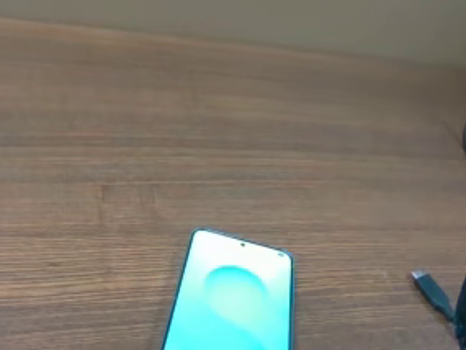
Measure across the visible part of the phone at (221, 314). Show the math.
Real size ≈ 7.0 cm
Opposite edges: (172, 312), (291, 317)
Apparent size = √((291 - 172)² + (317 - 312)²) = 119 px
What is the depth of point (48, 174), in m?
0.375
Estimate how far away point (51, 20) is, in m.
0.604
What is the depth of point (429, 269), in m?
0.379
